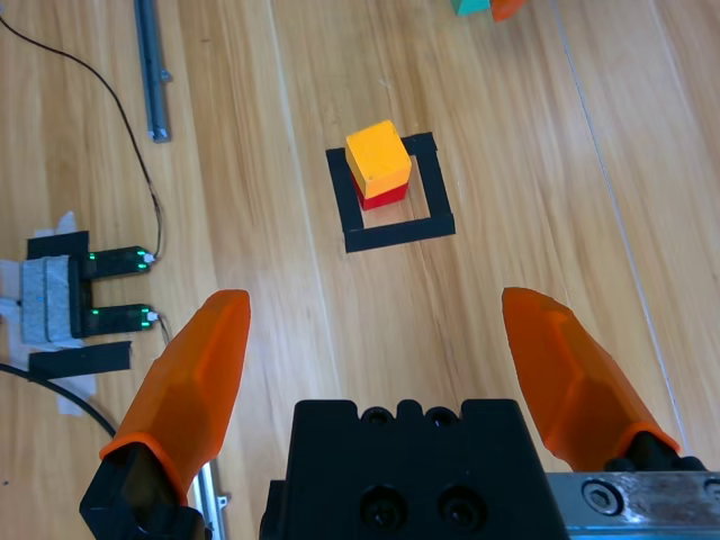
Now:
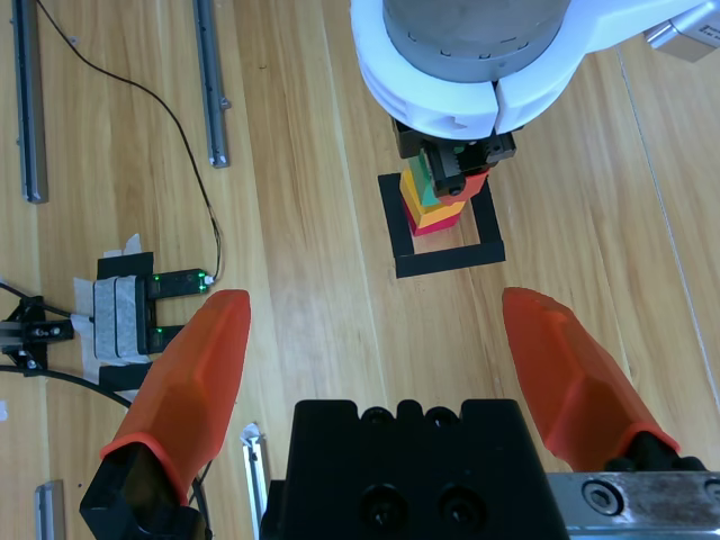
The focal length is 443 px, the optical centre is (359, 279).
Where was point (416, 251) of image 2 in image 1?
[366, 225]
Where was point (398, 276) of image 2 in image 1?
[348, 251]
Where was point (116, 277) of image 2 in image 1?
[47, 257]
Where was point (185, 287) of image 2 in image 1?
[122, 266]
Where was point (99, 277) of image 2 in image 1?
[28, 257]
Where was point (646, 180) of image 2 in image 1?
[590, 154]
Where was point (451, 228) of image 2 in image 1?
[401, 202]
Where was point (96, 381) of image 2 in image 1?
[26, 369]
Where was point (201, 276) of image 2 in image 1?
[141, 254]
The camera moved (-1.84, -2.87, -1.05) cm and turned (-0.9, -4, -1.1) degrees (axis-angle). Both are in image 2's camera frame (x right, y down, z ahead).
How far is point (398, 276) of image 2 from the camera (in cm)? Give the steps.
Same point in image 1: (348, 251)
Lens distortion: small
Without the rotation = (348, 251) rotated by (0.9, 4, 1.1) degrees = (380, 244)
Shift in y = 244 − 276 = -32 px
Pixels from centre = 244 − 279 = -35 px
Depth = (focal length × move down − pixels from centre × move ahead) ÷ shift = (443 × (-2.87) − (-35) × (-1.05)) ÷ (-32) = (-1271.41 − 36.75) ÷ (-32) = -1308.16 ÷ (-32) = 40.9 cm
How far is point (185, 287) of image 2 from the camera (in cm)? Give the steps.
Same point in image 1: (122, 266)
Lens distortion: small
Without the rotation = (122, 266) rotated by (0.9, 4, 1.1) degrees = (161, 255)
Shift in y = 255 − 287 = -32 px
Pixels from centre = 255 − 279 = -24 px
Depth = (focal length × move down − pixels from centre × move ahead) ÷ shift = (443 × (-2.87) − (-24) × (-1.05)) ÷ (-32) = (-1271.41 − 25.2) ÷ (-32) = -1296.61 ÷ (-32) = 40.5 cm
